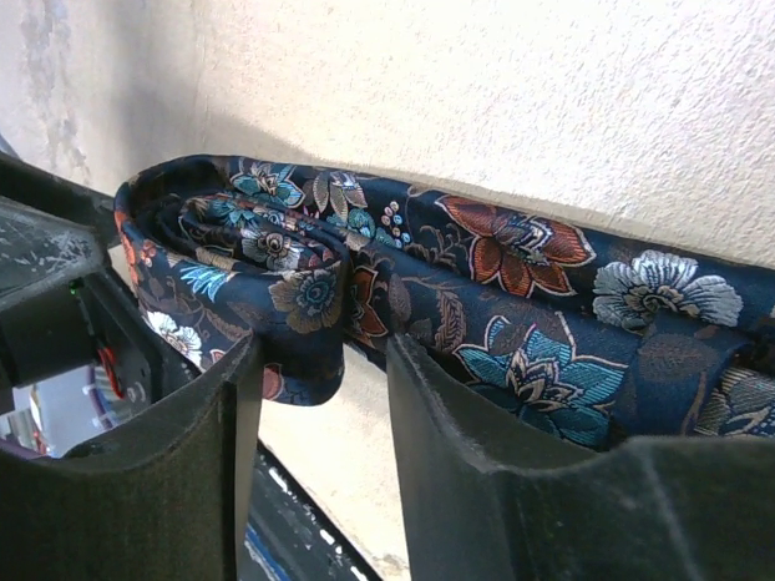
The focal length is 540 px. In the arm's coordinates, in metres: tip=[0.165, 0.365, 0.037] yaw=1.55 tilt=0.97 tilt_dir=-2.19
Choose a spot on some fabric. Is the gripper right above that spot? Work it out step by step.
Fabric: pixel (601, 328)
Spot straight below the gripper: (324, 346)
Offset right in the image: about 0.063 m
Offset up in the image: about 0.025 m
Image right, in the arm's axes = (cos(yaw), sin(yaw)) = (cos(1.55), sin(1.55)) = (0.021, 1.000)
Image up, in the arm's axes = (-sin(yaw), cos(yaw)) = (-1.000, 0.021)
Move = offset right * image right + offset up * image up = 0.063 * (0.021, 1.000) + 0.025 * (-1.000, 0.021) = (-0.024, 0.064) m
Target = tip + move = (0.165, 0.365) + (-0.024, 0.064) = (0.141, 0.429) m
Distance to move = sqrt((-0.024)^2 + 0.064^2) = 0.068 m
Lined up (within 0.02 m)? 0.068 >= 0.02, so no
